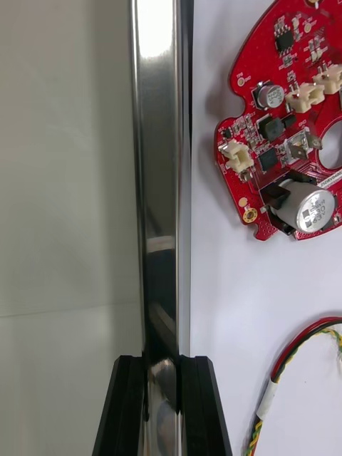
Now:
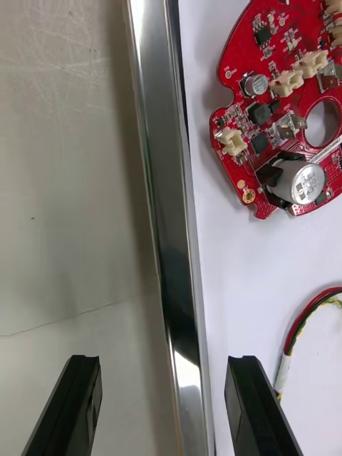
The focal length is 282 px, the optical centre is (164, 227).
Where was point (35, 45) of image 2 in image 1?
out of view
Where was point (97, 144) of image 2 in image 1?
out of view
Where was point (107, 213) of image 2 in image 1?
out of view
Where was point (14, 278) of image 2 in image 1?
out of view
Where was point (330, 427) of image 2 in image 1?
out of view
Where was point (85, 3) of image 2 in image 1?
out of view
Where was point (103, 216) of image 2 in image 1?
out of view
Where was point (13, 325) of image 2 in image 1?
out of view
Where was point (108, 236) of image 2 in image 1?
out of view
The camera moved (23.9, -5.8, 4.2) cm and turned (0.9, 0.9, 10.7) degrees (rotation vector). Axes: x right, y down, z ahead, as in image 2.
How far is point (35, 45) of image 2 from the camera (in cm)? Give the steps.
Match in image 1: out of view, so can't triangulate
Depth: about 9.4 cm
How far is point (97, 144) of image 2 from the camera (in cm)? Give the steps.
Match in image 1: out of view, so can't triangulate
Depth: about 10.6 cm
